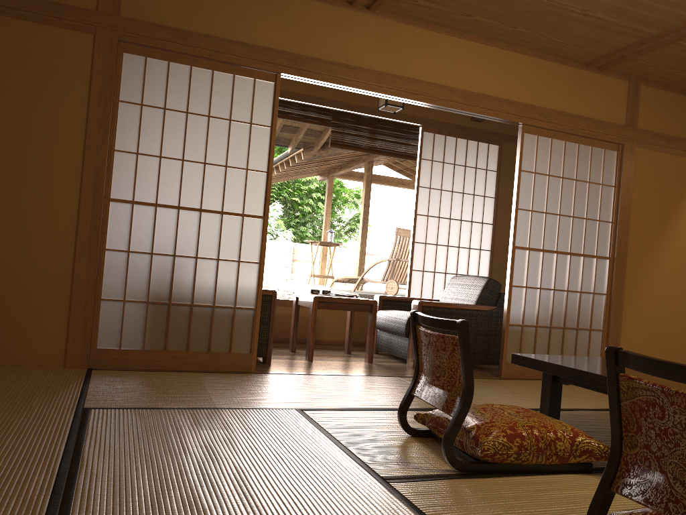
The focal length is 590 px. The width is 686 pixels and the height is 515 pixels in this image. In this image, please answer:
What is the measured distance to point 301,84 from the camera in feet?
18.4

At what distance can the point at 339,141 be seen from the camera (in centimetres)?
585

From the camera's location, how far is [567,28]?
4100mm

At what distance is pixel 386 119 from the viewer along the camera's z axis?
5957 mm

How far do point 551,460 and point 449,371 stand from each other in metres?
0.49

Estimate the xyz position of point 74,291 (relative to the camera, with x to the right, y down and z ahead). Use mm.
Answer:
(-1546, 126, 3423)

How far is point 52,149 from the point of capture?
338 cm

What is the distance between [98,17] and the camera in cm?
343

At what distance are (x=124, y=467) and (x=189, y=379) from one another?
153 cm

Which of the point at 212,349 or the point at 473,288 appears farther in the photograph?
the point at 212,349

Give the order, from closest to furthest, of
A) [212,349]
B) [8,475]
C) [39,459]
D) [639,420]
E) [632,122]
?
[639,420] → [8,475] → [39,459] → [632,122] → [212,349]

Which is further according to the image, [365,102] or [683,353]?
[365,102]

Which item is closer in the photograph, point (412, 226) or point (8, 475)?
point (8, 475)

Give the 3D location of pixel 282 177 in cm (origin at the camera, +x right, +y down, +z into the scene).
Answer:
(-101, -153, 992)

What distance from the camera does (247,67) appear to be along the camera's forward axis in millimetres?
3781

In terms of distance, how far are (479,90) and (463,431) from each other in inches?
114

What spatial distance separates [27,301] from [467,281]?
135 inches

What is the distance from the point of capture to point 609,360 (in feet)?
4.92

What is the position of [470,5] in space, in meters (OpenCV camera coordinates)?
(0.83, -1.73, 3.88)

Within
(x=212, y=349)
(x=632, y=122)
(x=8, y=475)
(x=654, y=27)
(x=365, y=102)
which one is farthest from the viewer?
(x=212, y=349)

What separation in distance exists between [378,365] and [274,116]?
2.02 m

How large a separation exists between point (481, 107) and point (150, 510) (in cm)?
366

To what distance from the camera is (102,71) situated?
3.45m
